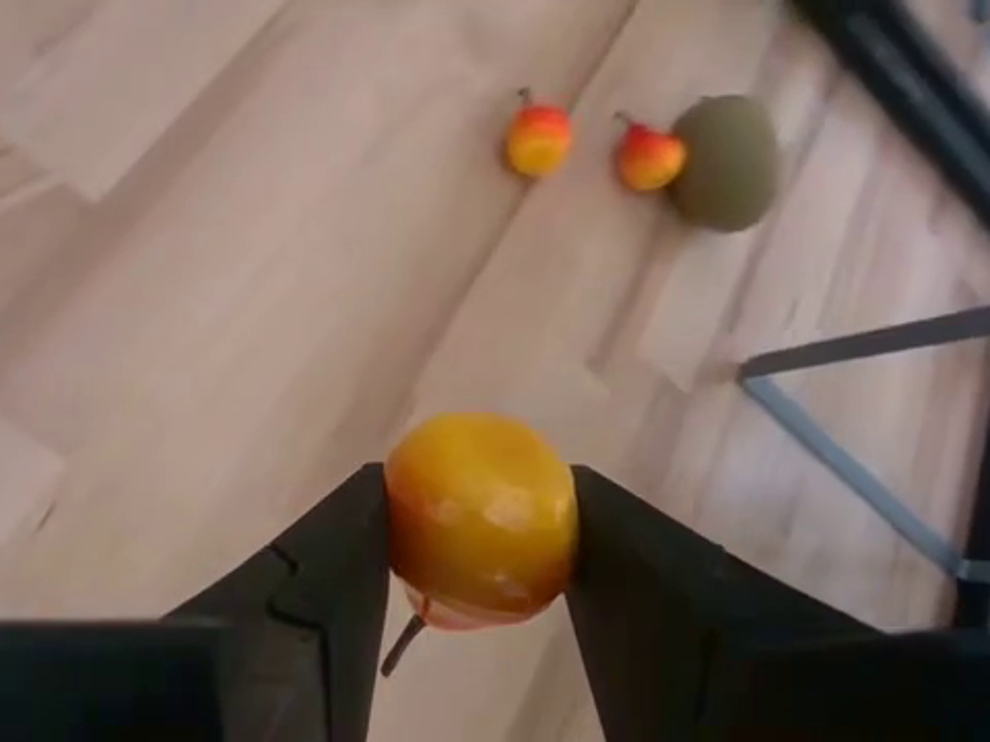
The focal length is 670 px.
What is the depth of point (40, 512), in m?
0.220
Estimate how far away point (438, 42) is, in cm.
32.4
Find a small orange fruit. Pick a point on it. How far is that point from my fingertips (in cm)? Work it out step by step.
Where the fingertips would meet: pixel (491, 492), depth ≈ 10.9 cm
Small orange fruit: pixel (481, 514), depth ≈ 8.6 cm
Ahead = object depth − fingertip depth = 8.6 − 10.9 = -2.3 cm
Right of the fingertips ≈ -0.3 cm
Down from the fingertips ≈ -0.1 cm
Straight-line distance = √(ahead² + right² + down²) = √((-2.3)² + (-0.3)² + (-0.1)²) = 2.3 cm
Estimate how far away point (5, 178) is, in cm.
23.1
